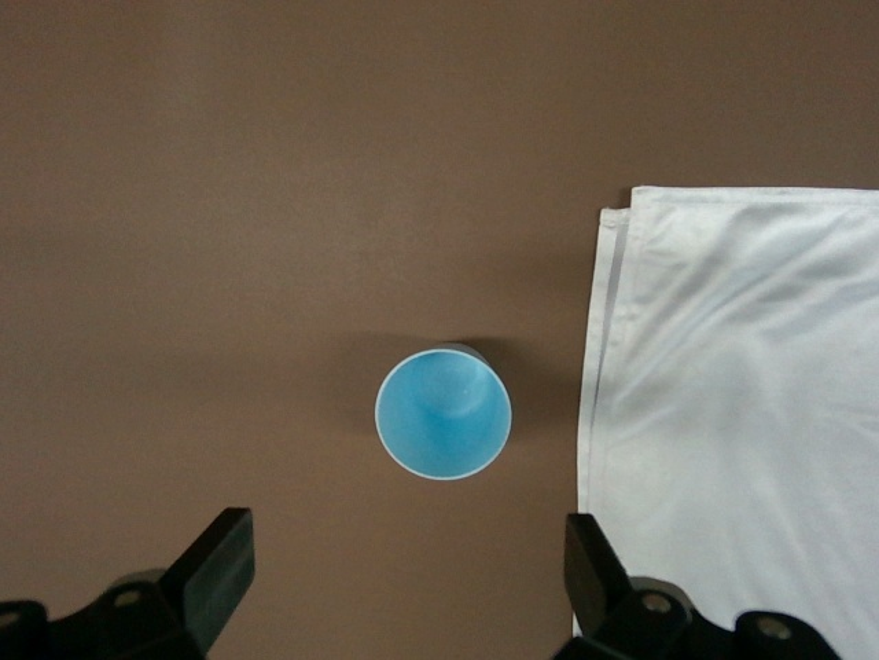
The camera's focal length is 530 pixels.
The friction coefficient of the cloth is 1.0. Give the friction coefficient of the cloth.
1.0
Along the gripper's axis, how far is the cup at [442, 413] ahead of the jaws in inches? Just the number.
8.6
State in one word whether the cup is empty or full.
Empty
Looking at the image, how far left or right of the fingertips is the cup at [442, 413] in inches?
0.4 to the right
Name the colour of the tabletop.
Brown
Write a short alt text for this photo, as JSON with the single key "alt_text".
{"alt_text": "A blue cup on a brown surface beside a white cloth, with black gripper fingers at the bottom edge"}
